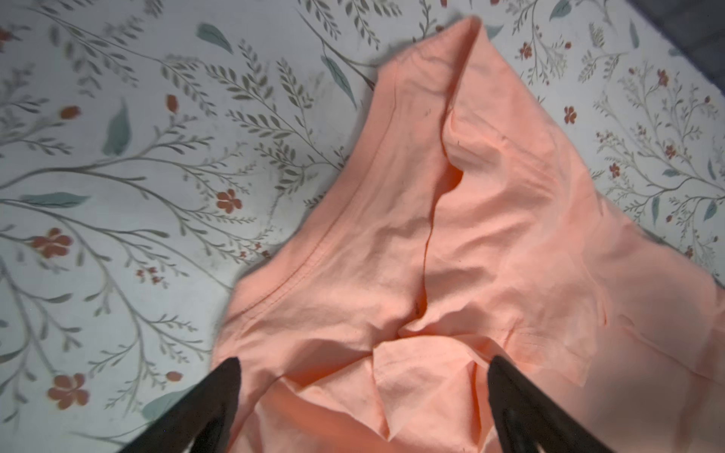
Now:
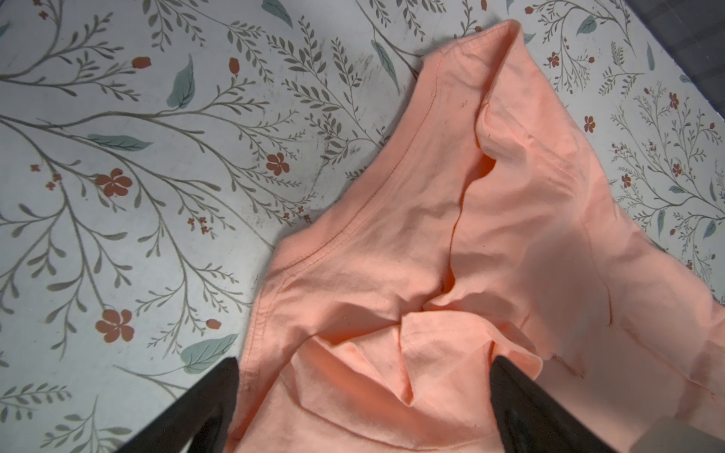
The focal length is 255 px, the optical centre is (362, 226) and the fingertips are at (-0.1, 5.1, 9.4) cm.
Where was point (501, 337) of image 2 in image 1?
[480, 358]
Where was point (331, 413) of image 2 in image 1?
out of view
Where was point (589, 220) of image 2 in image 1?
[574, 220]
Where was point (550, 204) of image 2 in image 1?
[529, 209]
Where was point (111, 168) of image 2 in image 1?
[48, 228]
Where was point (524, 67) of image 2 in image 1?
[491, 64]
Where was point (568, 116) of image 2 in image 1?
[542, 112]
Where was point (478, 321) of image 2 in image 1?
[456, 343]
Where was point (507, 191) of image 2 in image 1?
[481, 200]
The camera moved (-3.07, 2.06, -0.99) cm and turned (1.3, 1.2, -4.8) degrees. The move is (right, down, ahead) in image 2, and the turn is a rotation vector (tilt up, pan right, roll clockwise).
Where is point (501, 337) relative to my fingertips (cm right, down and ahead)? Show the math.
Same point in image 1: (480, 358)
Lens distortion: small
Without the rotation = (480, 358) rotated by (-1.3, -1.2, 4.8) degrees = (463, 373)
Disparity in x = 463 − 501 = -38 px
Pixels from centre = 463 − 362 = 101 px
Depth = (focal length × move right − pixels from centre × move ahead) / disparity = (255 × (-3.07) − 101 × (-0.99)) / (-38) = (-782.85 − (-99.99)) / (-38) = -682.86 / (-38) = 18.0 cm
Right of the camera ≈ 9.8 cm
Down from the camera ≈ 7.3 cm
From the fingertips = (right, down, depth) − fingertips = (9.8, 7.3, 18.0) − (-0.1, 5.1, 9.4) = (9.9, 2.2, 8.6) cm
Would the fingertips close on that exact spot? no
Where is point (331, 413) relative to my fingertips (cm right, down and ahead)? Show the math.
Same point in image 1: out of view, so can't triangulate
Depth ≈ 16.3 cm
Right of the camera ≈ -2.0 cm
Down from the camera ≈ 11.2 cm
From the fingertips = (right, down, depth) − fingertips = (-2.0, 11.2, 16.3) − (-0.1, 5.1, 9.4) = (-1.9, 6.1, 6.9) cm
Would the fingertips close on that exact spot? no
